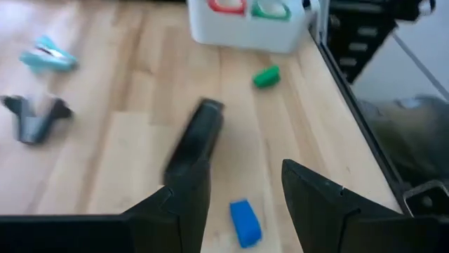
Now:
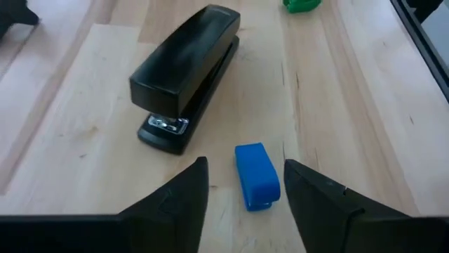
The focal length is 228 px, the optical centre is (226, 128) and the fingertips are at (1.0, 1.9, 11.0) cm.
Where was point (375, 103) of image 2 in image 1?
[323, 158]
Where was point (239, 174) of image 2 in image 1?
[233, 223]
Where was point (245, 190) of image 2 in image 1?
[239, 234]
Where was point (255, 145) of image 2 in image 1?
[242, 202]
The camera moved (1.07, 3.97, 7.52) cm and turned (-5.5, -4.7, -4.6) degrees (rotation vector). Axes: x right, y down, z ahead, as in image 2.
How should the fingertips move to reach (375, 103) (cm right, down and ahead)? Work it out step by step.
Same point in image 1: (323, 158)
Lens distortion: small
Corrected for the turn = (323, 158) rotated by (5.5, 4.7, 4.6) degrees = (343, 145)
Parallax in y = 145 - 103 = 42 px
Pixels from centre = 145 - 128 = 17 px
Depth = (focal length × move down - pixels from centre × move ahead) / parallax = (228 × 3.97 - 17 × 7.52) / 42 = (905.16 - 127.84) / 42 = 777.32 / 42 = 18.5 cm
Right of the camera ≈ 12.3 cm
Down from the camera ≈ -2.1 cm
From the fingertips = (right, down, depth) - fingertips = (12.3, -2.1, 18.5) - (1.0, 1.9, 11.0) = (11.3, -4.0, 7.5) cm
If I closed now, would that point be between the fingertips? no
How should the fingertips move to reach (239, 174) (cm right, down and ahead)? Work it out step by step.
Same point in image 1: (233, 223)
Lens distortion: small
Corrected for the turn = (233, 223) rotated by (5.5, 4.7, 4.6) degrees = (245, 200)
Parallax in y = 200 - 174 = 26 px
Pixels from centre = 200 - 128 = 72 px
Depth = (focal length × move down - pixels from centre × move ahead) / parallax = (228 × 3.97 - 72 × 7.52) / 26 = (905.16 - 541.44) / 26 = 363.72 / 26 = 14.0 cm
Right of the camera = (x - centre x) × depth / focal length = (239 - 226) × 14.0 / 228 = 0.8 cm
Down from the camera = (y - centre y) × depth / focal length = (174 - 128) × 14.0 / 228 = 2.8 cm
From the fingertips = (right, down, depth) - fingertips = (0.8, 2.8, 14.0) - (1.0, 1.9, 11.0) = (-0.2, 0.9, 3.0) cm
If I closed now, would that point be between the fingertips? no
